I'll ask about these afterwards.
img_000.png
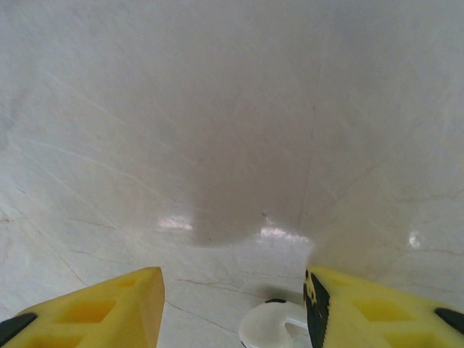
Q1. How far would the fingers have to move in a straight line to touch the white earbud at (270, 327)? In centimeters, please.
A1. That's about 2.4 cm.

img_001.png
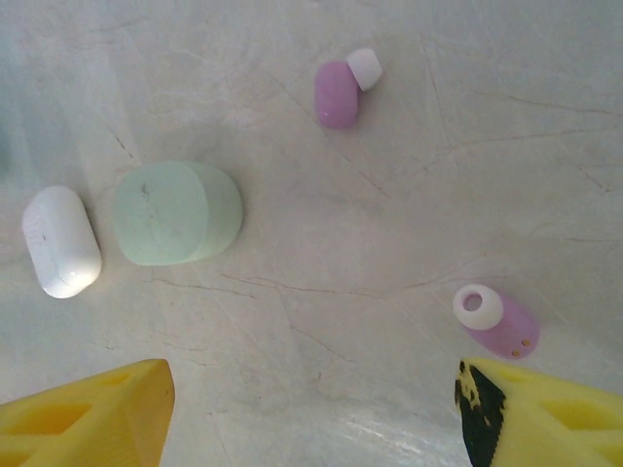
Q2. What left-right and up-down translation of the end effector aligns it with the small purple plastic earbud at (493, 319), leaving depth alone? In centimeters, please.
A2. Slide 5.4 cm to the right and 0.0 cm up.

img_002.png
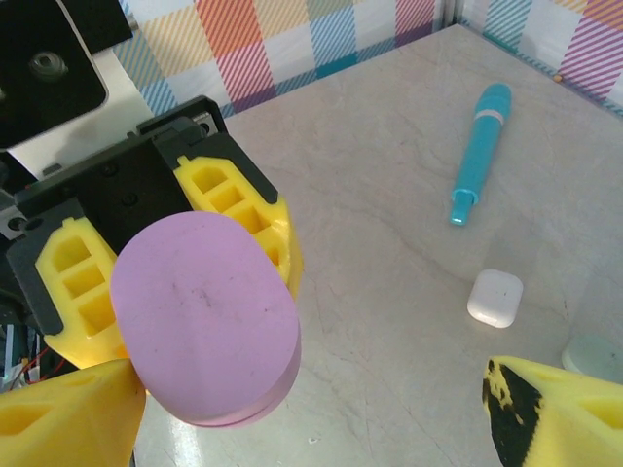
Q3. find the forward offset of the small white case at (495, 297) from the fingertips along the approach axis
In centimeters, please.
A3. Around 24.4 cm forward.

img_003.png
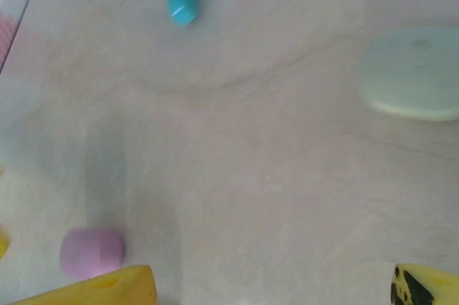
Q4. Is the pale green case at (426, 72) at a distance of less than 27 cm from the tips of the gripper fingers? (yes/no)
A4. yes

